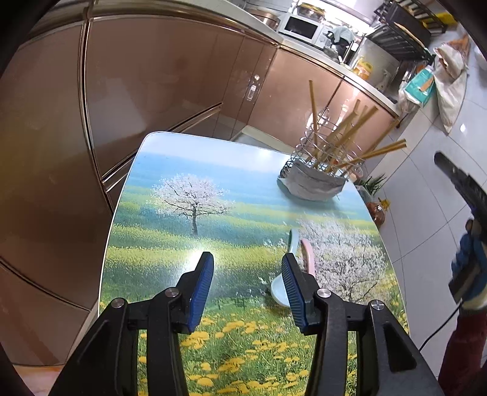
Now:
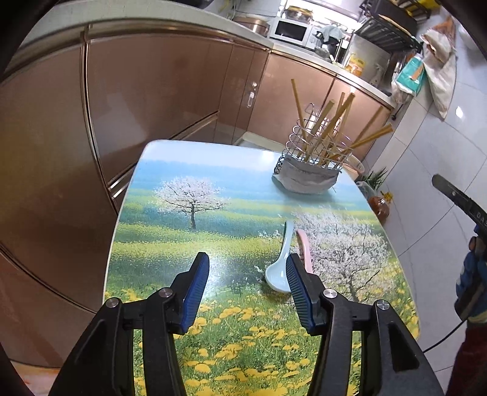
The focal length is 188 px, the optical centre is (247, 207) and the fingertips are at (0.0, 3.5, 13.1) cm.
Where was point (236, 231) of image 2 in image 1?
[240, 239]
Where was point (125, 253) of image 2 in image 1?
[121, 259]
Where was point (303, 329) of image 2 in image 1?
[304, 341]
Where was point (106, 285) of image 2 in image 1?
[101, 294]
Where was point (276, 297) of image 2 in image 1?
[279, 310]
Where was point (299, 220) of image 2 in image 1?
[303, 228]
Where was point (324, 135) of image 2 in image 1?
[339, 143]
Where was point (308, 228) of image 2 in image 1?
[312, 237]
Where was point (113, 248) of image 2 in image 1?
[108, 253]
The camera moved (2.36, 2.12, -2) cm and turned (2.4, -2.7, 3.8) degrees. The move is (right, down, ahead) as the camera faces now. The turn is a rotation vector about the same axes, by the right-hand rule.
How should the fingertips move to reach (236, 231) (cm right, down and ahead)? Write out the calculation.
Match in image 1: (240, 239)
Lens distortion: small
With the camera's turn undone = (240, 239) rotated by (-2.4, 2.7, -3.8) degrees = (251, 247)
Shift in y = 247 − 231 = 16 px
Pixels from centre = 247 − 207 = 40 px
Depth = (focal length × move down − pixels from centre × move ahead) ÷ shift = (188 × 2.12 − 40 × (-2)) ÷ 16 = (398.56 − (-80)) ÷ 16 = 478.56 ÷ 16 = 29.9 cm
Right of the camera = (x − centre x) × depth ÷ focal length = (236 − 247) × 29.9 ÷ 188 = -1.7 cm
Down from the camera = (y − centre y) × depth ÷ focal length = (231 − 207) × 29.9 ÷ 188 = 3.8 cm
From the fingertips = (right, down, depth) − fingertips = (-1.7, 3.8, 29.9) − (0.0, 3.5, 13.1) = (-1.7, 0.3, 16.8) cm
Is that point where the fingertips would close? no
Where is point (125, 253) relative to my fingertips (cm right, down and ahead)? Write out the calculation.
Match in image 1: (121, 259)
Lens distortion: too large to triangulate
Depth by eye ≈ 22.0 cm
Right of the camera ≈ -17.2 cm
Down from the camera ≈ 6.5 cm
From the fingertips = (right, down, depth) − fingertips = (-17.2, 6.5, 22.0) − (0.0, 3.5, 13.1) = (-17.2, 3.0, 8.9) cm
Is that point where the fingertips would close? no
